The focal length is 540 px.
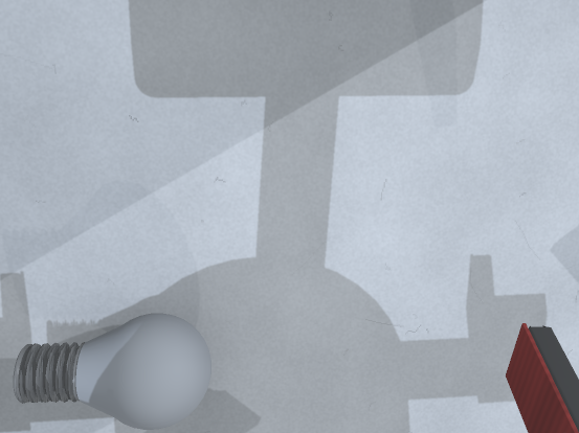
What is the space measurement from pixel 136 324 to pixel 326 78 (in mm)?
64

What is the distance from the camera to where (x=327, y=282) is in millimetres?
125

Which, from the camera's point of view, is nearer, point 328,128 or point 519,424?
point 328,128

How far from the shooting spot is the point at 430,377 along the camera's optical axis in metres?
0.132

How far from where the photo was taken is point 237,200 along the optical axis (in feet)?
0.389

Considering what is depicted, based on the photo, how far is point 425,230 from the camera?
12.3 cm

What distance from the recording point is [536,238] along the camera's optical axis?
126 millimetres

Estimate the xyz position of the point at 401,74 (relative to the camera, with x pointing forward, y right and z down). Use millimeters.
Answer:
(115, 24, -30)

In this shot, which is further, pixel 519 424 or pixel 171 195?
pixel 519 424

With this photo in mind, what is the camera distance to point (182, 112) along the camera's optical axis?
0.113 metres

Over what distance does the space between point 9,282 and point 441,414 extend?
106 mm

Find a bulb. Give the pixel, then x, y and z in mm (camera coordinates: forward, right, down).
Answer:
[123, 371], at (103, -31, 29)

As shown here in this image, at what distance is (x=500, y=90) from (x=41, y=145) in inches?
3.89

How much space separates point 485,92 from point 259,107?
50 millimetres

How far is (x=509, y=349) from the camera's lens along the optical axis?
13.2 cm

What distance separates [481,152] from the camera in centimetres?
12.0

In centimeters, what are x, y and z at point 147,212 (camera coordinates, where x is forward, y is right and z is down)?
(11.8, -3.1, -0.1)
